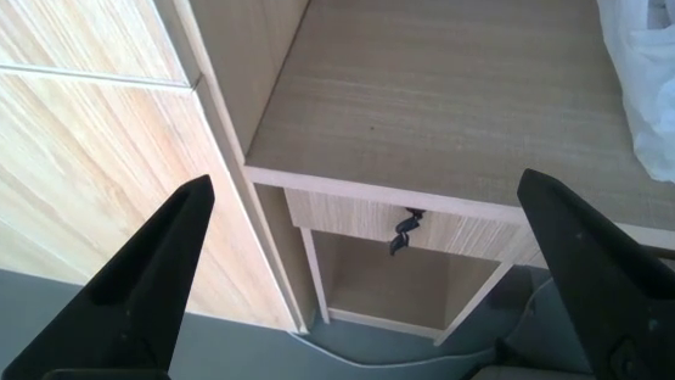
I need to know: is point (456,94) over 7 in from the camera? yes
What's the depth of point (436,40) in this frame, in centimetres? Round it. about 50 cm
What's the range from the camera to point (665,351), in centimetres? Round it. about 7 cm
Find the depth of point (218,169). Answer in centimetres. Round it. about 39 cm
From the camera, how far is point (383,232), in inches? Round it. about 19 in
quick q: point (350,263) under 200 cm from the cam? yes
